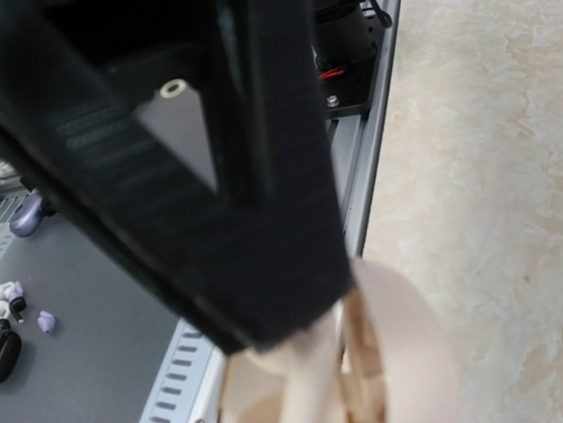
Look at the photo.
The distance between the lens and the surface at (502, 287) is 24.8 centimeters.
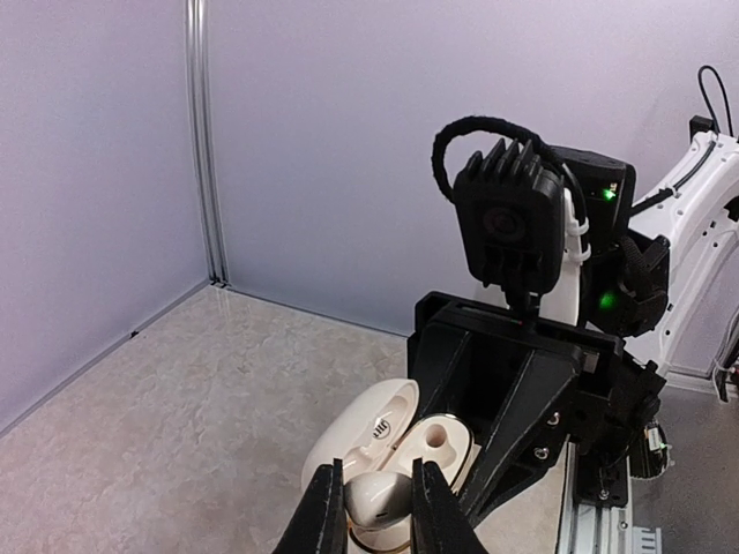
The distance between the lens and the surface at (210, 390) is 53.7 centimeters.
